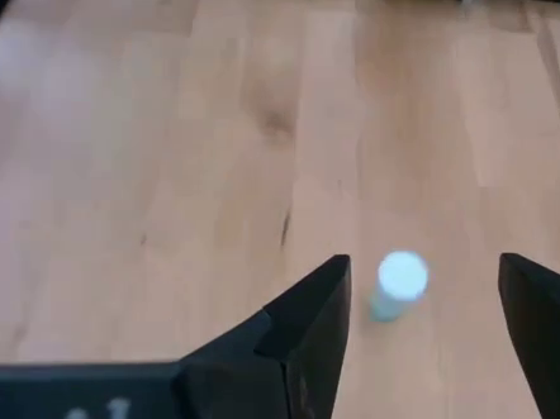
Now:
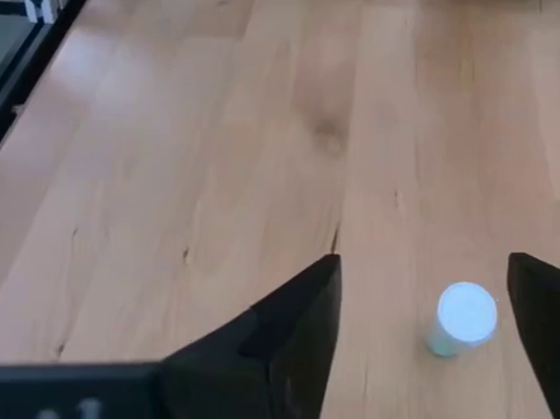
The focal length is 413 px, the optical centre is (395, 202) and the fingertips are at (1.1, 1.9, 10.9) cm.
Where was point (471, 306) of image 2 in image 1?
[407, 271]
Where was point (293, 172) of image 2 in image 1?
[245, 165]
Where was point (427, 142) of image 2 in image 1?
[367, 137]
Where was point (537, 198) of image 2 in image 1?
[464, 185]
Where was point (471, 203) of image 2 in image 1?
[407, 189]
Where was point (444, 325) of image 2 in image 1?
[386, 287]
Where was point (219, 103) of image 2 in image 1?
[169, 98]
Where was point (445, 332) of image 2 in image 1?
[387, 297]
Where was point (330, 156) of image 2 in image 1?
[279, 148]
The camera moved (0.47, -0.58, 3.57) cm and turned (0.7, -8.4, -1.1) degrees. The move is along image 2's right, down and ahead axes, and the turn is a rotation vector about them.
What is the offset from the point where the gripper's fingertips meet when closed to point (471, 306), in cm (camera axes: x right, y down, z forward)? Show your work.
Same point in image 1: (407, 271)
Lens distortion: small
Corrected for the turn = (407, 271) rotated by (-0.7, 8.4, 1.1) degrees = (467, 278)
Disparity in y = 278 - 306 = -28 px
Pixels from centre = 278 - 202 = 76 px
Depth = (focal length * move down - pixels from centre * move ahead) / disparity = (413 * (-0.58) - 76 * 3.57) / (-28) = (-239.54 - 271.32) / (-28) = -510.86 / (-28) = 18.2 cm
Right of the camera = (x - centre x) * depth / focal length = (471 - 395) * 18.2 / 413 = 3.3 cm
Down from the camera = (y - centre y) * depth / focal length = (306 - 202) * 18.2 / 413 = 4.6 cm
Offset = (right, down, depth) - fingertips = (3.3, 4.6, 18.2) - (1.1, 1.9, 10.9) = (2.2, 2.7, 7.3) cm
If I closed now, would that point be between the fingertips? no
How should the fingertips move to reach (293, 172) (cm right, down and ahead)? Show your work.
Same point in image 1: (245, 165)
Lens distortion: small
Corrected for the turn = (245, 165) rotated by (-0.7, 8.4, 1.1) degrees = (311, 169)
Disparity in x = 311 - 293 = 18 px
Pixels from centre = 311 - 395 = -84 px
Depth = (focal length * move right - pixels from centre * move ahead) / disparity = (413 * 0.47 - (-84) * 3.57) / 18 = (194.11 - (-299.88)) / 18 = 493.99 / 18 = 27.4 cm
Right of the camera = (x - centre x) * depth / focal length = (293 - 395) * 27.4 / 413 = -6.8 cm
Down from the camera = (y - centre y) * depth / focal length = (172 - 202) * 27.4 / 413 = -2.0 cm
Offset = (right, down, depth) - fingertips = (-6.8, -2.0, 27.4) - (1.1, 1.9, 10.9) = (-7.9, -3.9, 16.5) cm
If I closed now, would that point be between the fingertips? no
